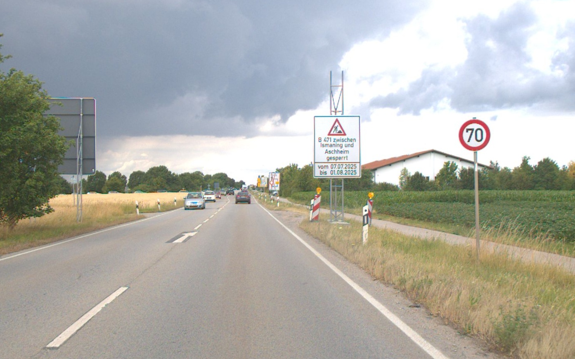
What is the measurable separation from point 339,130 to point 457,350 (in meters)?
22.0

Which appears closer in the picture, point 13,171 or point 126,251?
point 126,251

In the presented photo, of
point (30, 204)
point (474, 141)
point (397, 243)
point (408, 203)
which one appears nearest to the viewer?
point (474, 141)

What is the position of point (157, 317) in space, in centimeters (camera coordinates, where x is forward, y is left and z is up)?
(784, 154, -157)

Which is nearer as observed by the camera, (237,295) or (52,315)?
(52,315)

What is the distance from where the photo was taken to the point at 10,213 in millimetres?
24399

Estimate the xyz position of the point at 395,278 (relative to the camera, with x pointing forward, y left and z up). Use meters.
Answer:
(10.98, -1.76, -1.54)

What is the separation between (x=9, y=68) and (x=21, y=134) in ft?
8.80

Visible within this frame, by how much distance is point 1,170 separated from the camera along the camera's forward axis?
20794 millimetres

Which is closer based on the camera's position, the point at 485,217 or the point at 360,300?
the point at 360,300

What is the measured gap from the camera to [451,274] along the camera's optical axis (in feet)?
32.9

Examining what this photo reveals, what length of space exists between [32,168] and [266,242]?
10.9 meters

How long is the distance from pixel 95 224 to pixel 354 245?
1665 cm

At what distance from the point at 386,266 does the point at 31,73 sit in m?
13.2

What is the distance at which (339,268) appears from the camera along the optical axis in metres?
12.9

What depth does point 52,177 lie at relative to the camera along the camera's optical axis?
2550 centimetres

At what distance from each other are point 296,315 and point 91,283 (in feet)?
14.1

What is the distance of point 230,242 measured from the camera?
19131 mm

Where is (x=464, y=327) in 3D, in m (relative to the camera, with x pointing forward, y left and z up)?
(7.40, -1.94, -1.55)

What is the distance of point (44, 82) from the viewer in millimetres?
21164

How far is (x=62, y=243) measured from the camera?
1965 centimetres

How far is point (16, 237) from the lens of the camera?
66.3 ft

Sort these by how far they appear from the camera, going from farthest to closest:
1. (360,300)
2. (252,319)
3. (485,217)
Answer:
(485,217) → (360,300) → (252,319)
